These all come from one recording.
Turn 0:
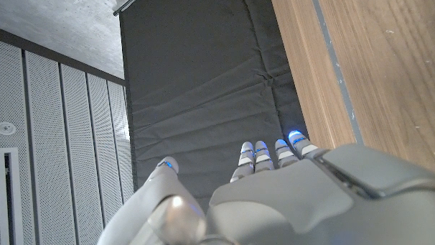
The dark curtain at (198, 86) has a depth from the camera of 29.8 inches.
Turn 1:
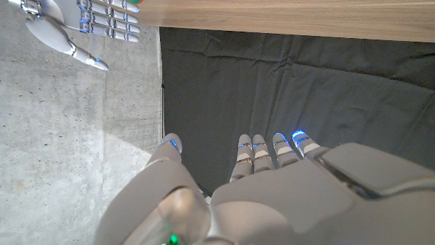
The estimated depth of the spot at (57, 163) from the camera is 29.0 inches.
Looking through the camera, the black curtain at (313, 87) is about 22.5 inches away.
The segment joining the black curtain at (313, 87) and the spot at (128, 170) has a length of 44.1 inches.
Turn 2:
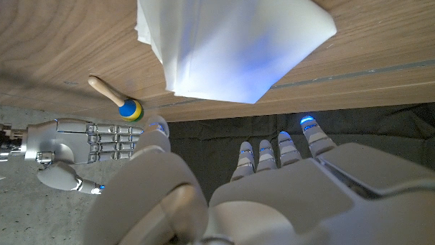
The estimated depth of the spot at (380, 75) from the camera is 10.0 inches.
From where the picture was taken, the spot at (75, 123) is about 13.1 inches away.
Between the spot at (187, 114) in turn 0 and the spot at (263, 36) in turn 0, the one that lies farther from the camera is the spot at (187, 114) in turn 0.
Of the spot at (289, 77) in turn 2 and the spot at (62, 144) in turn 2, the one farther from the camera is the spot at (62, 144) in turn 2.
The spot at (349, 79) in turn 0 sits 8.7 inches from the camera.
